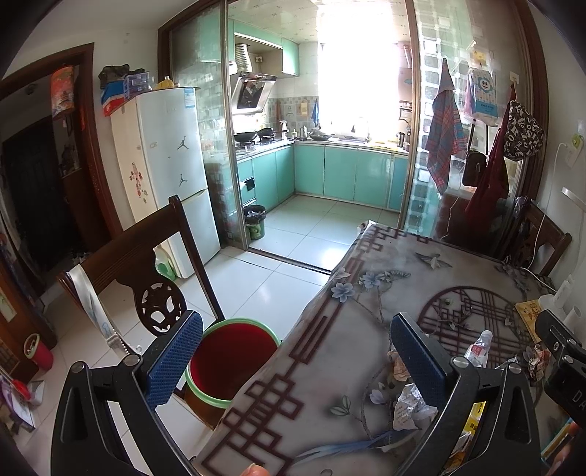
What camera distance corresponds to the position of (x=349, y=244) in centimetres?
205.0

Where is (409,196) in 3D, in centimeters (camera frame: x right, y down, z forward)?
(65.9, -28.7, 114.3)

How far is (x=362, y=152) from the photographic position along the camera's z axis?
2394mm

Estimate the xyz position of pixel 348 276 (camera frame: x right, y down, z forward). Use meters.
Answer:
(0.146, 0.076, 0.583)

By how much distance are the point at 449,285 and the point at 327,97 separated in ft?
10.083

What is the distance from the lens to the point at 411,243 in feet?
2.292

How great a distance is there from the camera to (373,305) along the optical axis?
0.493 meters

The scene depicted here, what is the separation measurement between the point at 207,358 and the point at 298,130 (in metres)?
3.196

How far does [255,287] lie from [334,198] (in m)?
1.788

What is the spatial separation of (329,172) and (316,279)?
1.619 meters

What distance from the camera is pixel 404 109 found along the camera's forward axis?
222.5 centimetres

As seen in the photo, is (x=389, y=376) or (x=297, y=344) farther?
(x=297, y=344)

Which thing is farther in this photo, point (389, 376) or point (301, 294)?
point (301, 294)

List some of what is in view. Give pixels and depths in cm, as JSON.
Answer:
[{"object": "dark wooden chair", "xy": [147, 263], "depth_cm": 52.2}, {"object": "fridge", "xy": [172, 175], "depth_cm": 135.0}, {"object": "grey paper", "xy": [410, 406], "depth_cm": 24.3}]

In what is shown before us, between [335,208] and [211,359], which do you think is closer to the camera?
[211,359]

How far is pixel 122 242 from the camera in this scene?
452 mm

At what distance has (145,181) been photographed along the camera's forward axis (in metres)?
1.256

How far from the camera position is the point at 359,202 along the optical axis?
2.767 metres
